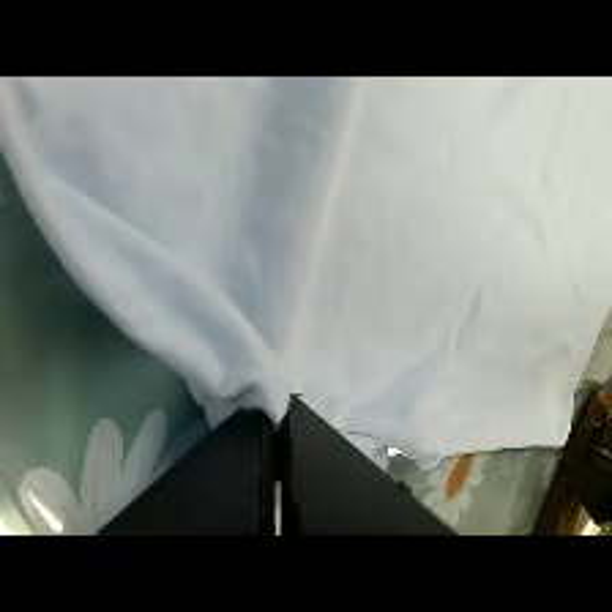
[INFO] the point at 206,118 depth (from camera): 0.19 meters.
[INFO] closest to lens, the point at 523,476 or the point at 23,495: The point at 23,495.
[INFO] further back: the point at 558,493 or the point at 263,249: The point at 558,493.
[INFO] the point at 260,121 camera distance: 0.21 meters.
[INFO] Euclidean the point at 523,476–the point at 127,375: 0.53 meters.
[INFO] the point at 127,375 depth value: 0.20 meters.
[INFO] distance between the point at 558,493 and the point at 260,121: 0.72 meters.
